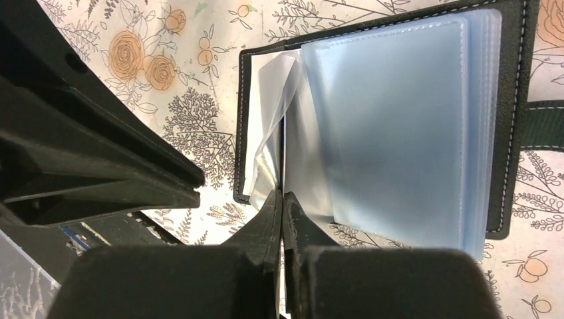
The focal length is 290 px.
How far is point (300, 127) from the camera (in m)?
0.136
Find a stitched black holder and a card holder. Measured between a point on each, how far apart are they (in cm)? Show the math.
Stitched black holder: pixel (513, 51), depth: about 13.4 cm
Card holder: pixel (345, 194), depth: about 14.1 cm
Gap across the image: about 10.4 cm
Depth gap = 14.1 - 13.4 = 0.7 cm
Straight-line distance = sqrt(gap across the image^2 + depth gap^2) = sqrt(10.4^2 + 0.7^2) = 10.4 cm
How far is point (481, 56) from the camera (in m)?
0.089
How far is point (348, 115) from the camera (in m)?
0.121
